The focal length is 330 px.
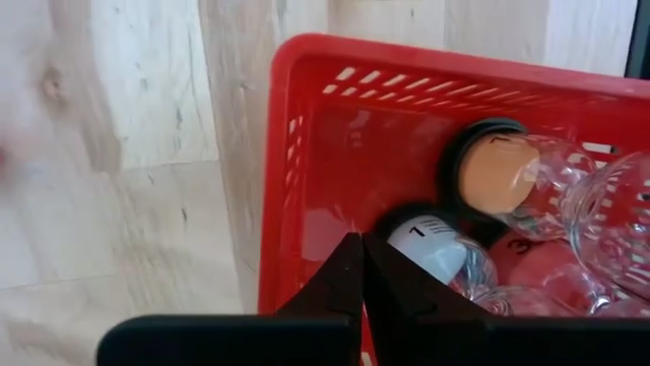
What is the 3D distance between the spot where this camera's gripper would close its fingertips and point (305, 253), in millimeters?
37

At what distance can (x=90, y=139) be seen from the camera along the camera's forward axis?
11.6cm

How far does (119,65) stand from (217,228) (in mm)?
68

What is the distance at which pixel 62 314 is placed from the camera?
5.16 inches

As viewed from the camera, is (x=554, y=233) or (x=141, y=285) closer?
(x=554, y=233)

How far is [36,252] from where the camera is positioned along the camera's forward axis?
0.404ft

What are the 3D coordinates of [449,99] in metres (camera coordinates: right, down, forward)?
(0.042, -0.030, 0.112)

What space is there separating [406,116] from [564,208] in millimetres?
63

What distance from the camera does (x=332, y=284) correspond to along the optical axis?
2.76 inches

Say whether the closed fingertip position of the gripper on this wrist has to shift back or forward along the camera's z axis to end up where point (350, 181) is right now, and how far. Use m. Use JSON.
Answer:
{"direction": "forward", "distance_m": 0.025}

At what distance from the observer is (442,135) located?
135mm

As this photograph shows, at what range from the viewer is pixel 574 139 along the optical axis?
133 millimetres

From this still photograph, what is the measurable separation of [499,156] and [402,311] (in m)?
0.08

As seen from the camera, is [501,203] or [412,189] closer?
[501,203]

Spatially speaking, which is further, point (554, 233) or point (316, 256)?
point (316, 256)

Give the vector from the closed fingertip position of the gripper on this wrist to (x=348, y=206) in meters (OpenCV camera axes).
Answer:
(-0.001, -0.011, 0.027)

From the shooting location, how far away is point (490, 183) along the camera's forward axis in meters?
0.12

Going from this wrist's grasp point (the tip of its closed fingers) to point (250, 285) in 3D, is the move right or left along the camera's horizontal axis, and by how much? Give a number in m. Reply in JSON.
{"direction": "left", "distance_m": 0.044}

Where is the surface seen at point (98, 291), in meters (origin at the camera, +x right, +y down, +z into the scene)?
(-0.092, 0.042, 0.131)

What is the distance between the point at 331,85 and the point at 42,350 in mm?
157

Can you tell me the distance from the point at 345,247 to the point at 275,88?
0.05 m

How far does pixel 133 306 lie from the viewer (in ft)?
0.44

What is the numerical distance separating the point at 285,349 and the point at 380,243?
6.4 centimetres

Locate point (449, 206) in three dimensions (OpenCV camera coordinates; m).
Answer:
(0.050, 0.008, 0.136)

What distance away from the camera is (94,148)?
0.12 metres
